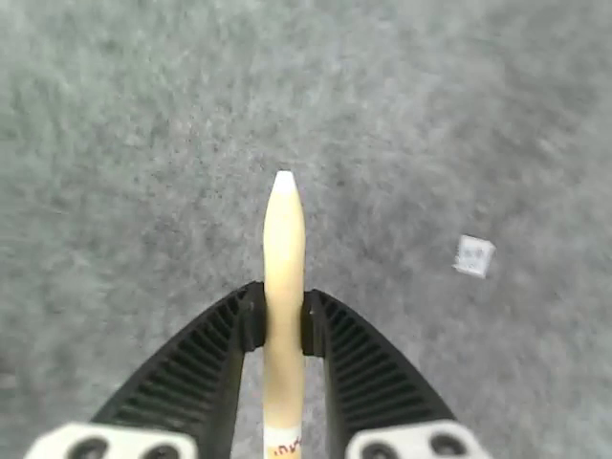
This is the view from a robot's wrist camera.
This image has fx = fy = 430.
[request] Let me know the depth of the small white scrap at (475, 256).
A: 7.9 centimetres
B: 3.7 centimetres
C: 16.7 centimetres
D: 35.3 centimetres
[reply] C
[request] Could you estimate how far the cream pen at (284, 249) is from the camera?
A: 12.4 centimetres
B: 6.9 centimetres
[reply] A
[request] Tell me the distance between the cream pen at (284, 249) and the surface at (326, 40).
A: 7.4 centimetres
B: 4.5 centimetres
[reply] A
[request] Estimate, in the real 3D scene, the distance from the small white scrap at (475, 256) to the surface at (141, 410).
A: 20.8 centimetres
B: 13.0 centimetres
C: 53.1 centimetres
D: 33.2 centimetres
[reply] B
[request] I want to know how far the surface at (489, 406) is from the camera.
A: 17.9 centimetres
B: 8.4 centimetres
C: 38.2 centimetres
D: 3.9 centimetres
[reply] A
